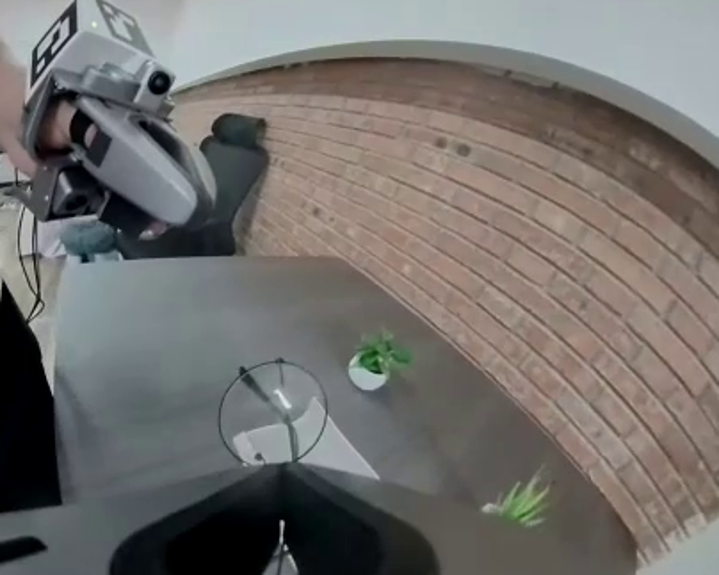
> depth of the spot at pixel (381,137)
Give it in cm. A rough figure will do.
Approximately 85 centimetres.
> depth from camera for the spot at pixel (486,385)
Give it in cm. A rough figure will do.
Approximately 61 centimetres.
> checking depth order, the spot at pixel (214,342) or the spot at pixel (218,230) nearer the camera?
The spot at pixel (214,342).
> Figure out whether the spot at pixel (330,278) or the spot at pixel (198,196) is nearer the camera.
The spot at pixel (198,196).
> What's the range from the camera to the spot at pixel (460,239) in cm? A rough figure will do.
Approximately 71 centimetres.
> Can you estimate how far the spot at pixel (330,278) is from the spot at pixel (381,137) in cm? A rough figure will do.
Approximately 49 centimetres.
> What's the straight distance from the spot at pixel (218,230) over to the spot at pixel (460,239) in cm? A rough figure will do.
Approximately 107 centimetres.
